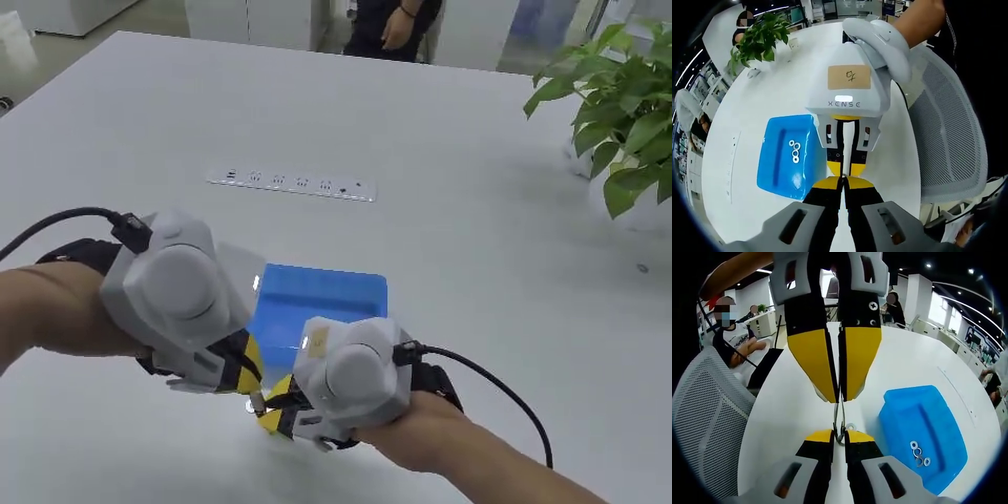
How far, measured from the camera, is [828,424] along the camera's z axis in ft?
0.527

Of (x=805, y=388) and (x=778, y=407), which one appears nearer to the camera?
(x=778, y=407)

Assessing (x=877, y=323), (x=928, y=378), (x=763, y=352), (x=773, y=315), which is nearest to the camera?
(x=877, y=323)

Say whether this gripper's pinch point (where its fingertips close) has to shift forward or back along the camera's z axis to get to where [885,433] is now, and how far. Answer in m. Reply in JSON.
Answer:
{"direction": "forward", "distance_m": 0.021}

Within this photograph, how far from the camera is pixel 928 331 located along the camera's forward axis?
2306 mm

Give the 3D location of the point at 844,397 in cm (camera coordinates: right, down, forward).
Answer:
(0.2, 1.2, 7.5)

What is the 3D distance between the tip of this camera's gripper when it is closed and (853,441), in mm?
47

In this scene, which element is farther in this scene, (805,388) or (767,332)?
(767,332)

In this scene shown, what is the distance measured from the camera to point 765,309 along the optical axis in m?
2.453

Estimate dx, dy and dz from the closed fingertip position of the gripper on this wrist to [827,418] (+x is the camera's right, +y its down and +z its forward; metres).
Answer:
(-0.026, -0.001, 0.043)

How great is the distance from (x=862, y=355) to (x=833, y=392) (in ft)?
0.095

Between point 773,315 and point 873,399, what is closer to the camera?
point 873,399

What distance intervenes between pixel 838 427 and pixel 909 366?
0.277 meters

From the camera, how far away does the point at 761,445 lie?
4.61 inches

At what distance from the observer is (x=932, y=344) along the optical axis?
20.74 inches

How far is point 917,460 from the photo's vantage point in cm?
10.6

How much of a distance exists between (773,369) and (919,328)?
4.090m

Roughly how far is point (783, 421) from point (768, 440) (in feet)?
0.143

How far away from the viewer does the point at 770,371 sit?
248 mm

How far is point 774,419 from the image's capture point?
0.511 feet

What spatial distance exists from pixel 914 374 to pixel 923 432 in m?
0.176

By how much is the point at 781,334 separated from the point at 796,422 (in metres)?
3.263

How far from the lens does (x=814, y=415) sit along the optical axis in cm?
17.2

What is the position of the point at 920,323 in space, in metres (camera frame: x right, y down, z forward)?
(2.566, -1.848, 2.596)

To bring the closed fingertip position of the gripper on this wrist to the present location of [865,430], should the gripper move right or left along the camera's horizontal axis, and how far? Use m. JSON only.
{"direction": "right", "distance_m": 0.033}

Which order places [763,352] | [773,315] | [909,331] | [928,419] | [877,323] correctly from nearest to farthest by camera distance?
[877,323]
[928,419]
[909,331]
[763,352]
[773,315]

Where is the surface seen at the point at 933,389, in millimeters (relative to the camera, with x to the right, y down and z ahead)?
(171, 18, 153)
